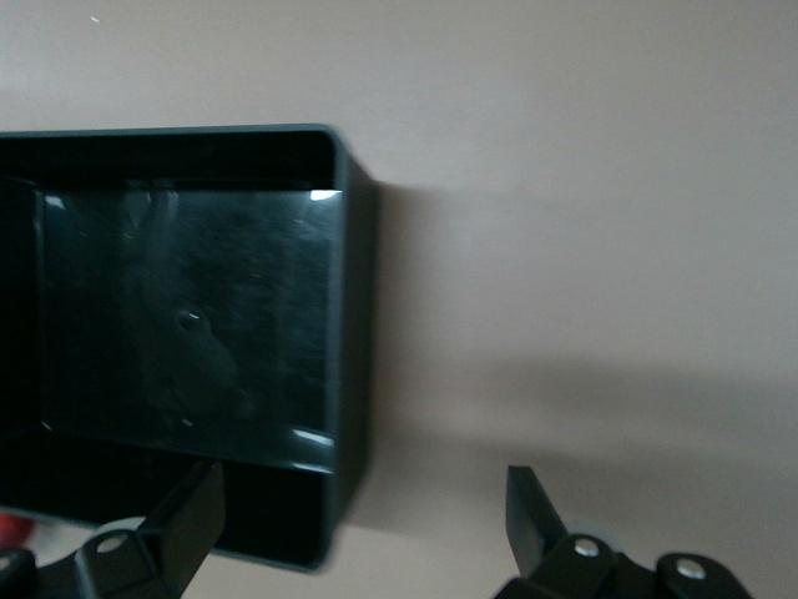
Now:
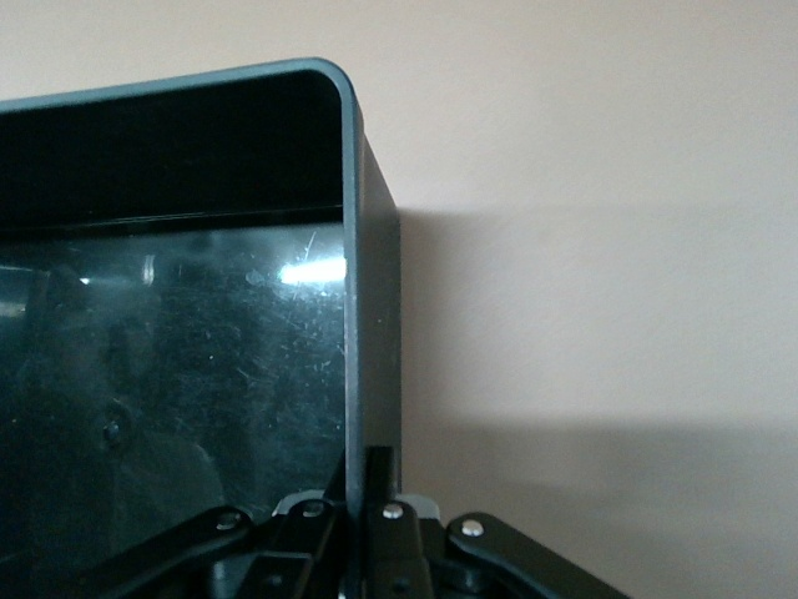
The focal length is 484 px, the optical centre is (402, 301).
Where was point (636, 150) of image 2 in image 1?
[594, 129]
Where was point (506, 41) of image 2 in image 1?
[514, 34]
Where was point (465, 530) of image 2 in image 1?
on the gripper
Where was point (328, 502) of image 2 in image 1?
on the gripper
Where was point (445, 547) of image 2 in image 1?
on the gripper
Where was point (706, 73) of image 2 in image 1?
[651, 75]
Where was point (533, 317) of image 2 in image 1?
[507, 241]
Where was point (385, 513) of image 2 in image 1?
on the gripper
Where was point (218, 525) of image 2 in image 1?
on the gripper
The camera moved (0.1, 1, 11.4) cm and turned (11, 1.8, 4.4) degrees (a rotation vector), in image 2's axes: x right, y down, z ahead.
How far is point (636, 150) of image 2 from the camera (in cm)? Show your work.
Match in image 1: (594, 129)
Lens distortion: small
Without the rotation = (594, 129) rotated by (-11, -1.8, -4.4) degrees = (558, 217)
Shift in x = 558 − 636 = -78 px
Pixels from centre = 558 − 402 = 156 px
Depth = (focal length × move right − pixels from centre × move ahead) ÷ shift = (484 × 0.1 − 156 × 11.4) ÷ (-78) = (48.4 − 1778.4) ÷ (-78) = -1730 ÷ (-78) = 22.2 cm
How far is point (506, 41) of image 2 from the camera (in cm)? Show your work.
Match in image 1: (514, 34)
Lens distortion: small
Without the rotation = (514, 34) rotated by (-11, -1.8, -4.4) degrees = (474, 140)
Shift in y = 140 − 41 = 99 px
Pixels from centre = 140 − 301 = -161 px
Depth = (focal length × move down − pixels from centre × move ahead) ÷ shift = (484 × 1 − (-161) × 11.4) ÷ 99 = (484 − (-1835.4)) ÷ 99 = 2319.4 ÷ 99 = 23.4 cm
